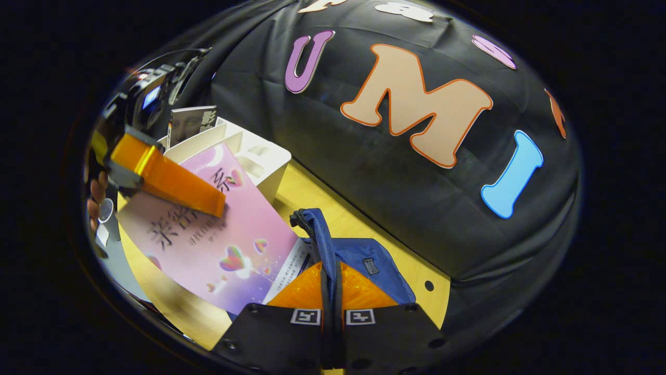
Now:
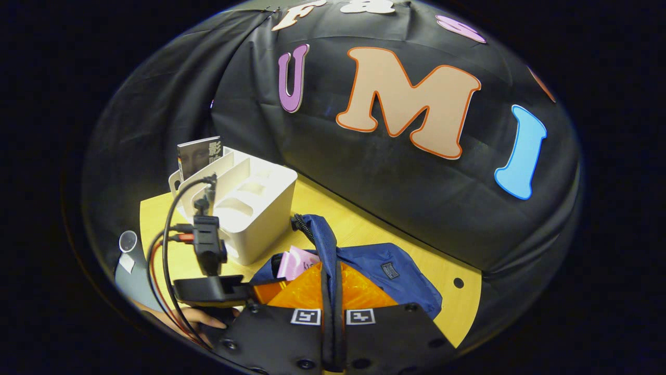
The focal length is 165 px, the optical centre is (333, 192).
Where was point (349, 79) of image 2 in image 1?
[364, 72]
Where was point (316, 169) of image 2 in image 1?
[306, 153]
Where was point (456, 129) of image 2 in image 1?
[456, 140]
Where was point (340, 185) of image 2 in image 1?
[327, 174]
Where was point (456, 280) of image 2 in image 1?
[427, 283]
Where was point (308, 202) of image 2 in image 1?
[293, 186]
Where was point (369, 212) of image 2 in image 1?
[351, 204]
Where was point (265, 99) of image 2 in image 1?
[270, 76]
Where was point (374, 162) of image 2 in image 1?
[368, 157]
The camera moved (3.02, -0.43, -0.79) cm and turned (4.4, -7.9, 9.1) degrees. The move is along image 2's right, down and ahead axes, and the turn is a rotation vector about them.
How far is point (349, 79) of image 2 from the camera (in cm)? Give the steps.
In image 1: (364, 72)
Lens distortion: too large to triangulate
Depth ≈ 35.7 cm
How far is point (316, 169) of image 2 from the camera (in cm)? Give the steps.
In image 1: (306, 153)
Lens distortion: small
Corrected for the turn = (306, 153) rotated by (-4.4, 7.9, -9.1) degrees = (324, 169)
Parallax in x = 324 - 316 = 8 px, too small to triangulate
Depth ≈ 63.5 cm
